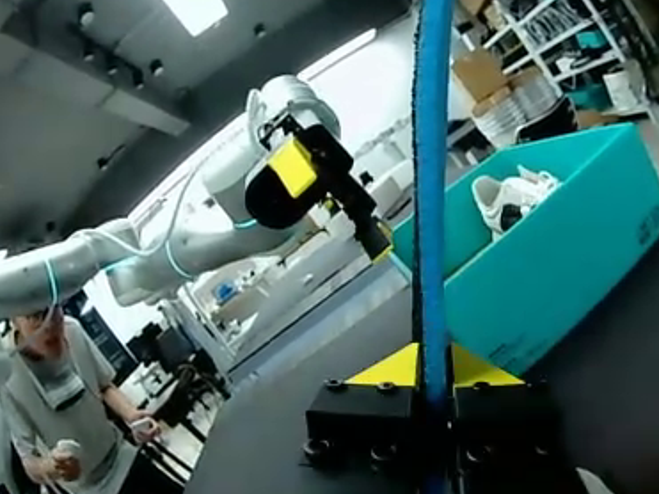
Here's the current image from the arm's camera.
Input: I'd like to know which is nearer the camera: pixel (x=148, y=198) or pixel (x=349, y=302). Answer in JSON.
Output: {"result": "pixel (x=349, y=302)"}
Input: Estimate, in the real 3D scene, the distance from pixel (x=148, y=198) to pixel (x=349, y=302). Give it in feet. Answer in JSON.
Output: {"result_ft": 15}
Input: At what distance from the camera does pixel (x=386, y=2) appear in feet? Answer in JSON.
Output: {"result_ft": 14}
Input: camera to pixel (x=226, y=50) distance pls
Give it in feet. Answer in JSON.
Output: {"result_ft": 14}
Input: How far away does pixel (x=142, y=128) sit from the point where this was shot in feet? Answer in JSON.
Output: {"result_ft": 15}
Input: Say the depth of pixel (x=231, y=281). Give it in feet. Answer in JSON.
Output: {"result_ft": 15}
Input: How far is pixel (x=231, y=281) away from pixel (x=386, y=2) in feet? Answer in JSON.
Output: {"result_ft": 14}
